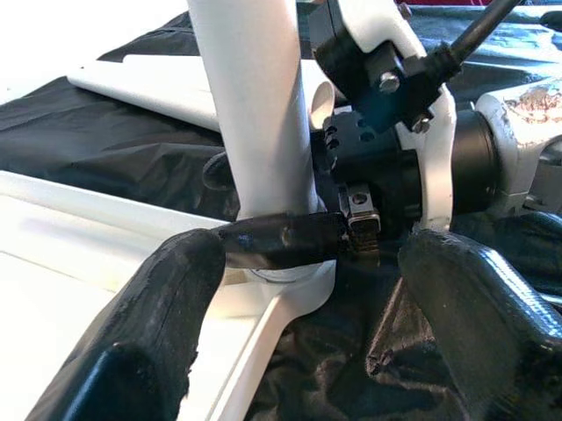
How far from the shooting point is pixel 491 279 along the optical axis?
2.63 inches

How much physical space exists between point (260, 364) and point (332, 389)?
0.111 ft

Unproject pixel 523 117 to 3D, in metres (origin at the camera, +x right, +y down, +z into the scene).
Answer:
(0.091, -0.035, 0.137)

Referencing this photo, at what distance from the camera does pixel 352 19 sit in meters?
0.110

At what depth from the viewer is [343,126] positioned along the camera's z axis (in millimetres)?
160

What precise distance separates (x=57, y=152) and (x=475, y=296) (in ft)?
1.212

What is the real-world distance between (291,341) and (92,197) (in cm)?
16.9

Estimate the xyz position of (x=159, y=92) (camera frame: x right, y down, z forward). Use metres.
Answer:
(-0.129, -0.120, 0.366)

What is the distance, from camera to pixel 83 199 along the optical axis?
0.249 meters

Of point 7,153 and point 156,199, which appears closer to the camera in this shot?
point 156,199

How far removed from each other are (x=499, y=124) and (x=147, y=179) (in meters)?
0.234

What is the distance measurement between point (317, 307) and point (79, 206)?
0.182 meters

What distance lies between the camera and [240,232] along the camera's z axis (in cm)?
16.4

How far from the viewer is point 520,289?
0.064 meters

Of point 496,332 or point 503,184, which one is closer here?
point 496,332

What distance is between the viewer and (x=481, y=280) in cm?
6.8

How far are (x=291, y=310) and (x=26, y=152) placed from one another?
1.033 feet

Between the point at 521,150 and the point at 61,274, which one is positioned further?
the point at 61,274

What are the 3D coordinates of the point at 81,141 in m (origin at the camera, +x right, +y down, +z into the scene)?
(-0.196, -0.065, 0.342)

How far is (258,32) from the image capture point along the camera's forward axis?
12.6 centimetres

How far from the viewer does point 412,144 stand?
5.45 inches

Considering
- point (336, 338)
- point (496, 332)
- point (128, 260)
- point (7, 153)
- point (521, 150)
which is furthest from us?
point (7, 153)

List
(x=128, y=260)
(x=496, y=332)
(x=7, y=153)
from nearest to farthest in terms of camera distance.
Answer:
(x=496, y=332) → (x=128, y=260) → (x=7, y=153)
